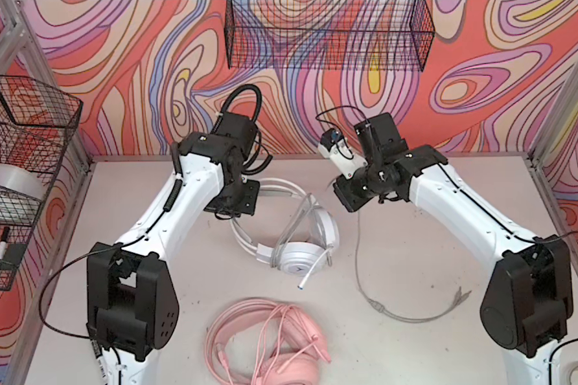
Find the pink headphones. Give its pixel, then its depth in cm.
(300, 350), 77.3 cm
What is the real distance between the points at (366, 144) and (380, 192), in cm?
8.6
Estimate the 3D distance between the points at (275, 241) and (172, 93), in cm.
50.0
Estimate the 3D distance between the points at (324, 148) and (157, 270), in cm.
44.5
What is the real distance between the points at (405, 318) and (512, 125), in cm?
62.7
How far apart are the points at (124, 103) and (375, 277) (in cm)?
72.3
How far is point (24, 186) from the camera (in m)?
0.74
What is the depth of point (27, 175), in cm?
75.9
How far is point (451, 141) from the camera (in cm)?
127.4
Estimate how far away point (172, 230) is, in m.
0.58
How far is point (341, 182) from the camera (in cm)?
85.3
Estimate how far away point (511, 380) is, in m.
0.63
